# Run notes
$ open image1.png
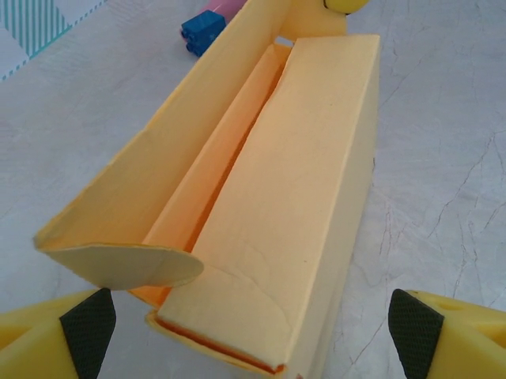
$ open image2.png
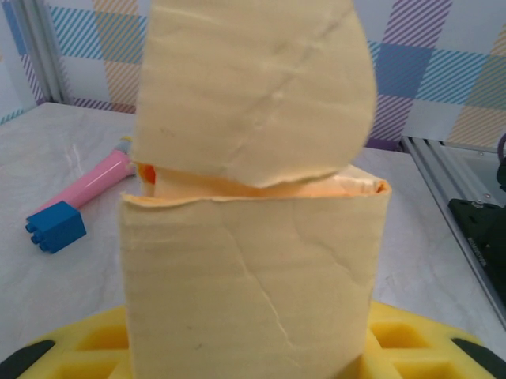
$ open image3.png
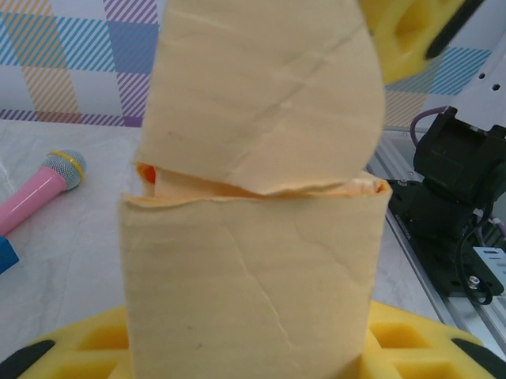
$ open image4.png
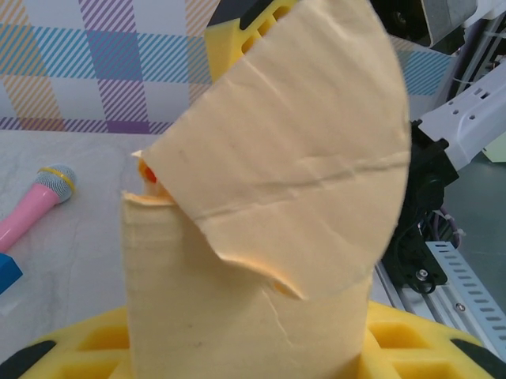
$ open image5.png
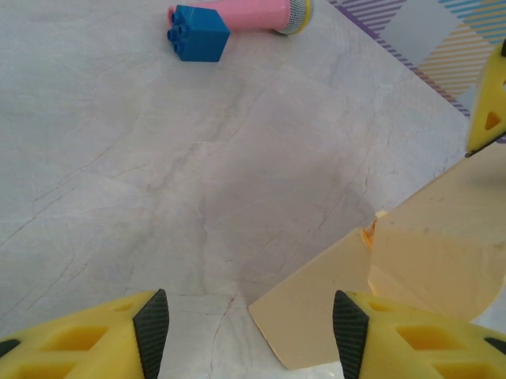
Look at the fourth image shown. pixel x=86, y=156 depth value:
0.53 metres
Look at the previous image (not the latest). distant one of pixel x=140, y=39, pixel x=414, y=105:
Pixel x=414, y=105
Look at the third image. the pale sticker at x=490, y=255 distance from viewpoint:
0.37 metres
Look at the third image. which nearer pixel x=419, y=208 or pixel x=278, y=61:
Pixel x=278, y=61
